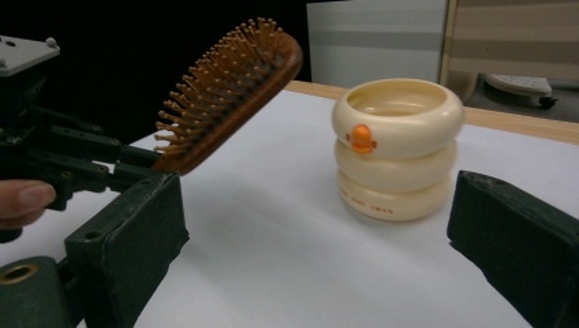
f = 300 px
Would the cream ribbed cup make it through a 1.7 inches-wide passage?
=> No.
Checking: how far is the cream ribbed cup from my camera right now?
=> ~8.3 inches.
